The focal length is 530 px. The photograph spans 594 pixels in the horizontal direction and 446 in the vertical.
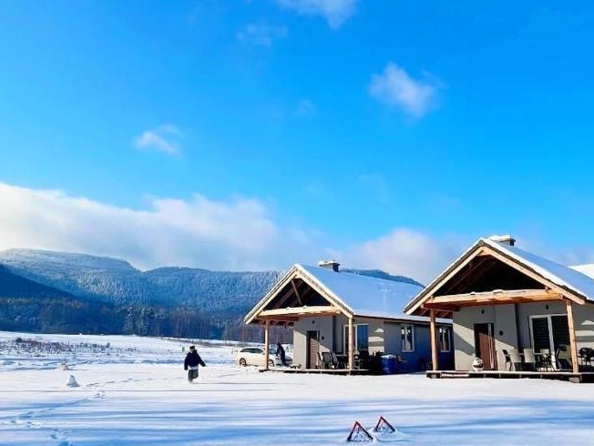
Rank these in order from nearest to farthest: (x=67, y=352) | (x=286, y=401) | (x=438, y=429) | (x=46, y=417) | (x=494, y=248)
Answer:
(x=438, y=429) < (x=46, y=417) < (x=286, y=401) < (x=494, y=248) < (x=67, y=352)

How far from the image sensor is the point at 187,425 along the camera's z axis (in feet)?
29.6

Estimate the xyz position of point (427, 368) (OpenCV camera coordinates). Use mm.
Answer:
(7031, 7769, 27771)

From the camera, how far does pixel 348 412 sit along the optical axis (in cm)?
1027

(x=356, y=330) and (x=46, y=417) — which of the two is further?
(x=356, y=330)

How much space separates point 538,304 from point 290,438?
15.7 meters

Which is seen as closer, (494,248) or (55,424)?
(55,424)

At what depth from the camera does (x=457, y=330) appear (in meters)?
22.0

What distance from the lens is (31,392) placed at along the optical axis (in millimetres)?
15309

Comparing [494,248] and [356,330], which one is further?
[356,330]

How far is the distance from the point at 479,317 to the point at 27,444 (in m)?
17.8

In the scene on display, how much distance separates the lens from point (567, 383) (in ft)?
54.6

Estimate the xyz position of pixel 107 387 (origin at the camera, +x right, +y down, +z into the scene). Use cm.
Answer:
(-601, 530, 1794)

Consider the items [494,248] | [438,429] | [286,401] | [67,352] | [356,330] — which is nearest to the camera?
[438,429]

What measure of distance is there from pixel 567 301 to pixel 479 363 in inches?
171

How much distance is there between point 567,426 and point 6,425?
8963 mm

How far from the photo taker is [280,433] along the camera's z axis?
26.4ft

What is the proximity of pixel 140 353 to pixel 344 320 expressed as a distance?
124ft

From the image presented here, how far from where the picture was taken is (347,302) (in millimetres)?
25028

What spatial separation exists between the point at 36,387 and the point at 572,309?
1818cm

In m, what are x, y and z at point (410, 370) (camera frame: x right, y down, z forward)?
(5.93, 7.67, 27.02)

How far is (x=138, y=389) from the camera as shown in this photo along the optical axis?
17.3m

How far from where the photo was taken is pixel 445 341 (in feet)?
95.4
